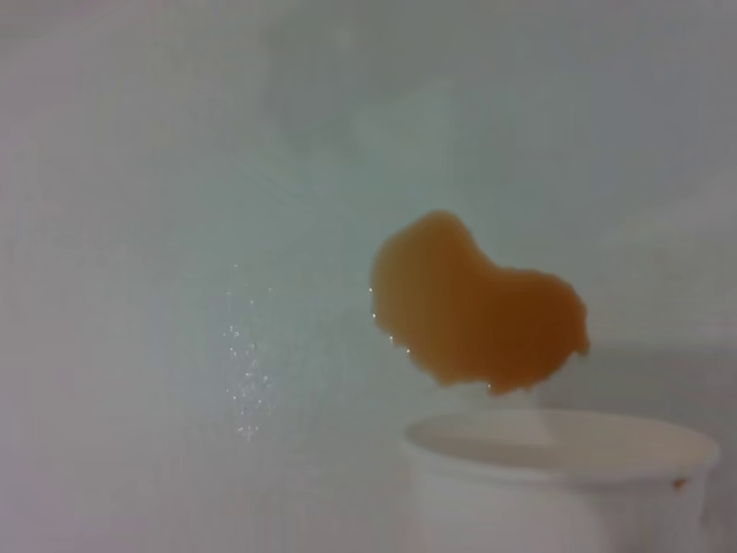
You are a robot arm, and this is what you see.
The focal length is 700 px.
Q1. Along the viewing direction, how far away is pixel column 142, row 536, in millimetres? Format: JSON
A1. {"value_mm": 209}

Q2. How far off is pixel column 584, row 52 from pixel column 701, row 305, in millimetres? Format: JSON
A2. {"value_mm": 91}

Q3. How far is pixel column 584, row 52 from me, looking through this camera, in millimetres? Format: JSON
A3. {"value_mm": 233}

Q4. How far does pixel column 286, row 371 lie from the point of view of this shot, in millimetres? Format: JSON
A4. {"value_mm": 216}

